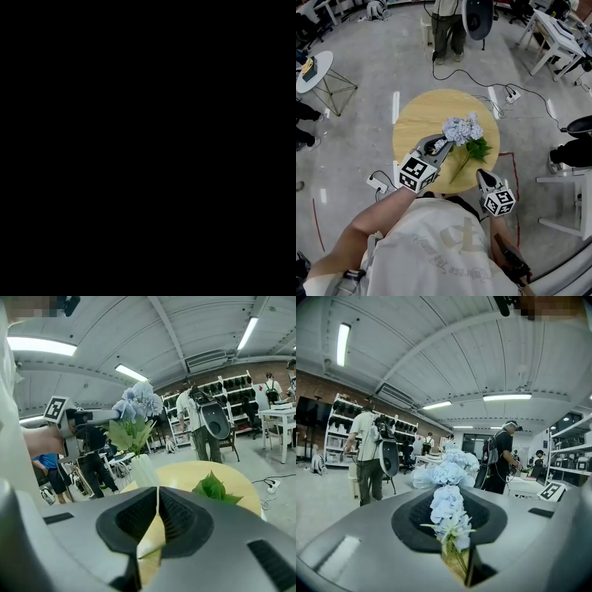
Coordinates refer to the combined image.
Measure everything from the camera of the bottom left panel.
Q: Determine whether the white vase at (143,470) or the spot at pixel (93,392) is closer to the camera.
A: the white vase at (143,470)
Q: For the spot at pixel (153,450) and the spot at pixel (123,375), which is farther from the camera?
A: the spot at pixel (153,450)
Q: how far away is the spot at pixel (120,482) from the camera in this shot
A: around 2.3 metres
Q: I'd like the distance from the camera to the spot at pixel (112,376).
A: around 2.4 metres
